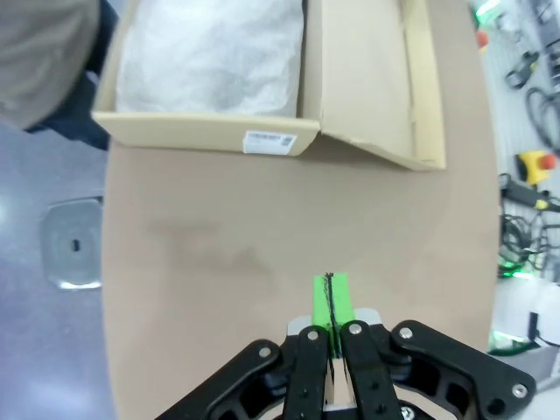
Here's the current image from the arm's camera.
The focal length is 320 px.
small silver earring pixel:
No small silver earring in this image.
the white label distance from lens:
12 inches.
estimated 3D distance, the spot at pixel <128, 329> to the spot at pixel <333, 178>:
13 inches.
